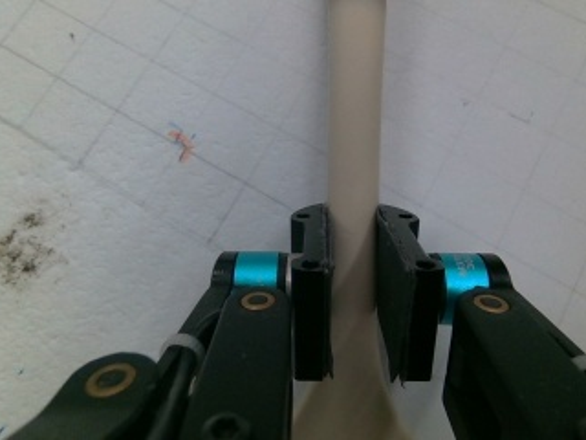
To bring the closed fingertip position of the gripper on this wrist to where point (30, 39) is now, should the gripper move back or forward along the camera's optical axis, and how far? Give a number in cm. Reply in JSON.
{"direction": "forward", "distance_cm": 2.0}

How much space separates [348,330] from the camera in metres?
0.091

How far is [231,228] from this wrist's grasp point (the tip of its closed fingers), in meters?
0.034

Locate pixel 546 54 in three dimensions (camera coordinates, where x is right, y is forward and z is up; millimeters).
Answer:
(80, 120, 52)

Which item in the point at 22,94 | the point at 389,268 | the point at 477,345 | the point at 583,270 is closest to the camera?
the point at 477,345

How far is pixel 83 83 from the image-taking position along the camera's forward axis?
0.422ft

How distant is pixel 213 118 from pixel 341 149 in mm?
46

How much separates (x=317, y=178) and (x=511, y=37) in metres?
0.077

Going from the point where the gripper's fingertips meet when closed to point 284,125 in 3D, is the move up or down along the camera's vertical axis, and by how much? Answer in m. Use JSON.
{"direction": "up", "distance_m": 0.036}

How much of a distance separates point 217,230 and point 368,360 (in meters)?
0.056

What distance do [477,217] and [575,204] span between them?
1.15 inches

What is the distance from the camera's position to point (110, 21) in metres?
0.132

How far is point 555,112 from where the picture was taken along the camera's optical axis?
4.57 inches

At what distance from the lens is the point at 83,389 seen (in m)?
0.054

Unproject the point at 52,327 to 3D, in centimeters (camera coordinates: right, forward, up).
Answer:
(-6.8, 11.5, -3.0)

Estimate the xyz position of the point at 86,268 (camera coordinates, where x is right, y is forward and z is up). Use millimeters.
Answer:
(-59, 117, -14)

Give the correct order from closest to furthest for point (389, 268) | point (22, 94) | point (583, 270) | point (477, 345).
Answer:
point (477, 345) → point (389, 268) → point (583, 270) → point (22, 94)

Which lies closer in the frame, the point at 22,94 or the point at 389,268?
the point at 389,268

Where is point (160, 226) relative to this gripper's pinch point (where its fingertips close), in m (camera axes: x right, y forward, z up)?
(-0.054, 0.005, 0.006)

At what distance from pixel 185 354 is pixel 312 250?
29 mm

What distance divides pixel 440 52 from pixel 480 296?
0.283ft

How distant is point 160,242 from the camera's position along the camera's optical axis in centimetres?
11.7

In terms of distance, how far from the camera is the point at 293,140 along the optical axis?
12.0 centimetres

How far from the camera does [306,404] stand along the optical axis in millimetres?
90

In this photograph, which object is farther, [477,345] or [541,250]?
[541,250]

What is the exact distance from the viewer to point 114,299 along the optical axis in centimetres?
11.5

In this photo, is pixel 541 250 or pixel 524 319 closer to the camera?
pixel 524 319
